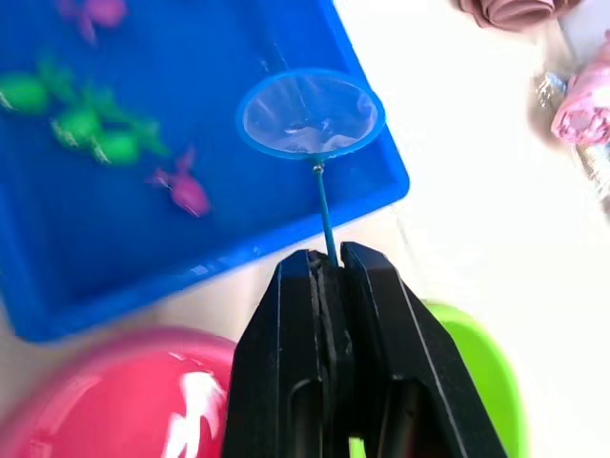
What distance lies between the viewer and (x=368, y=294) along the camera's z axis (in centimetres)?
6.8

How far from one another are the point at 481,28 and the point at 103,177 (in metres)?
0.446

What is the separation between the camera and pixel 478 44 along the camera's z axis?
0.425 metres

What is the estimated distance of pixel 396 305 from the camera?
65 mm

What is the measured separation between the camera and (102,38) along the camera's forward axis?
0.216 meters

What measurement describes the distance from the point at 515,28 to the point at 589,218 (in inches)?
10.09

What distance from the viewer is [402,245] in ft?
1.025

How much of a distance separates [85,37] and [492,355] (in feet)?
1.005

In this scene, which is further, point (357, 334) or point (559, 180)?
point (559, 180)

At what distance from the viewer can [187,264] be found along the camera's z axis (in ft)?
0.522

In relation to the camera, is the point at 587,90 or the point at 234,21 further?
the point at 587,90

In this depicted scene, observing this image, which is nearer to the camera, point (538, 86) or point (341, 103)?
point (341, 103)

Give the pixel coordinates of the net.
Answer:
(310, 114)

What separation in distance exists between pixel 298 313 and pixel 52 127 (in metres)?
0.195

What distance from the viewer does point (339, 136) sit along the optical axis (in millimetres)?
184

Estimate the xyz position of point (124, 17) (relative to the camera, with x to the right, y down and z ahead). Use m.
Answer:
(-0.110, -0.127, 0.226)

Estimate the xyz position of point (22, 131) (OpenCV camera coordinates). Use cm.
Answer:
(-14.3, -4.7, 18.8)

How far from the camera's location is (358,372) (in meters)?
0.063
